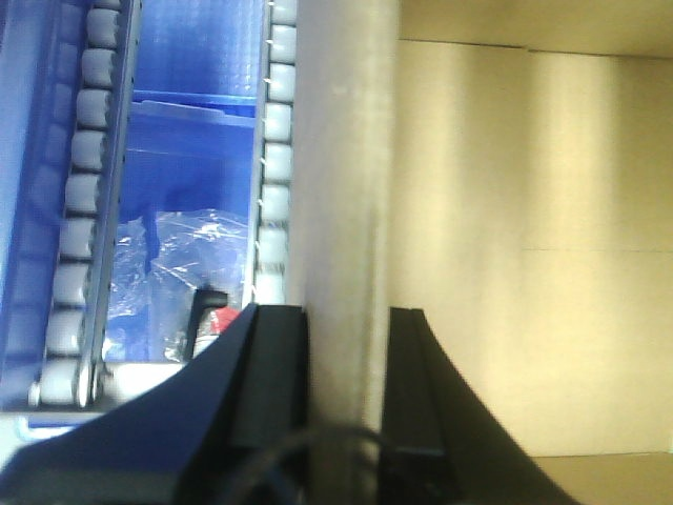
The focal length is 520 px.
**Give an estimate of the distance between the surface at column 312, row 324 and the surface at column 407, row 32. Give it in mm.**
about 267 mm

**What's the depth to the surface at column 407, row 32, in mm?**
about 322 mm

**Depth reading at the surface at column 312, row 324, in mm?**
about 100 mm

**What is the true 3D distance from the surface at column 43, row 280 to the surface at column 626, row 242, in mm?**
about 401 mm

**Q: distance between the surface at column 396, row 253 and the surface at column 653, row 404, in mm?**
about 191 mm

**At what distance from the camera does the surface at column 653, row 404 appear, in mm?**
about 331 mm

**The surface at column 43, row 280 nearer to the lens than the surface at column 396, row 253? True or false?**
false

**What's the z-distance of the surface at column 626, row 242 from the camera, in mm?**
about 341 mm

